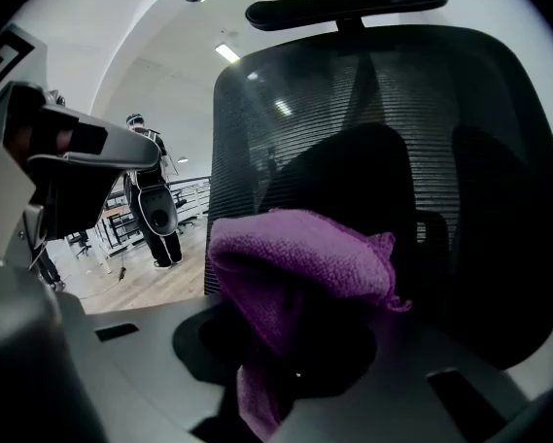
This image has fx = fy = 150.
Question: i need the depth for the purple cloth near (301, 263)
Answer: It's 7.1 centimetres away.

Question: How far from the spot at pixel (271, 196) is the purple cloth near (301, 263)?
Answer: Just about 7.3 centimetres.

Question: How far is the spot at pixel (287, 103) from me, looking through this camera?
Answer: Roughly 12.8 centimetres from the viewpoint.

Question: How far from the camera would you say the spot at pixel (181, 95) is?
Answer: I'd say 264.2 centimetres.

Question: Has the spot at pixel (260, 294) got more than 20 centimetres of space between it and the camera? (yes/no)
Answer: No.

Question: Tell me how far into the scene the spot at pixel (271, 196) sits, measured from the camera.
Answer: Somewhere near 12.8 centimetres.

